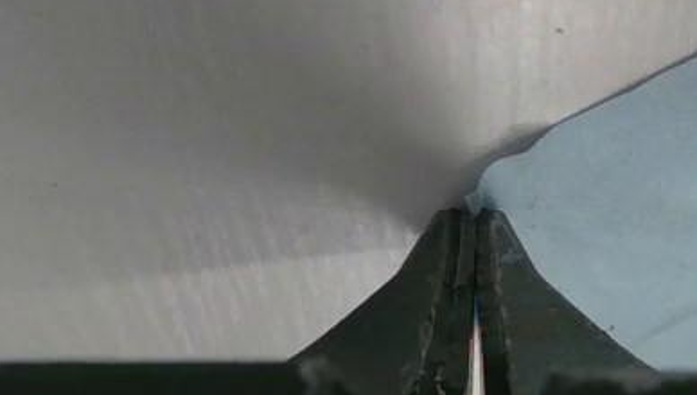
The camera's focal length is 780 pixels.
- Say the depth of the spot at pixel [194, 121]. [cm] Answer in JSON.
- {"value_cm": 12.9}
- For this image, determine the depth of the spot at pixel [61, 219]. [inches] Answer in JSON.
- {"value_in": 5.4}
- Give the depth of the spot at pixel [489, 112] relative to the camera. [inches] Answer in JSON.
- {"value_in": 5.3}
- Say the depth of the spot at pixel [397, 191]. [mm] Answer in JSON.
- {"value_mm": 142}
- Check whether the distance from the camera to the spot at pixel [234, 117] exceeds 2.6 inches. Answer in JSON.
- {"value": true}
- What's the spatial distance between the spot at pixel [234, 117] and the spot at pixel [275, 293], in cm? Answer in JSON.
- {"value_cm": 3.8}
